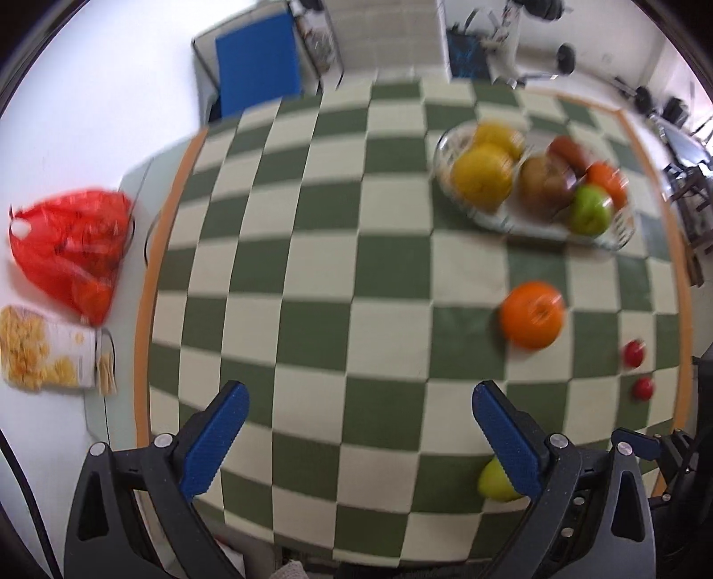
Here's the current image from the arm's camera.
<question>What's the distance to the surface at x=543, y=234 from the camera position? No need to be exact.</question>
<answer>Relative to the camera, the surface at x=543, y=234 sits at a depth of 22 centimeters.</answer>
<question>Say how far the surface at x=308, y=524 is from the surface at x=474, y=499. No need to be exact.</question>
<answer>The distance of the surface at x=308, y=524 from the surface at x=474, y=499 is about 18 centimeters.</answer>
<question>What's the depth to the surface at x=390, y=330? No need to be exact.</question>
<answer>The surface at x=390, y=330 sits 26 centimeters from the camera.</answer>
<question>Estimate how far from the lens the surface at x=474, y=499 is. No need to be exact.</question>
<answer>The distance between the lens and the surface at x=474, y=499 is 20 centimeters.</answer>
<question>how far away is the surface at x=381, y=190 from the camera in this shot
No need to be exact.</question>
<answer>The surface at x=381, y=190 lies at roughly 29 centimeters from the camera.</answer>
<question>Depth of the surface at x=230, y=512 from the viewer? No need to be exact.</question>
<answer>The camera sees the surface at x=230, y=512 at a depth of 25 centimeters.</answer>
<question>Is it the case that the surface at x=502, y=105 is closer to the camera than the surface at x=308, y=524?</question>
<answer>no</answer>
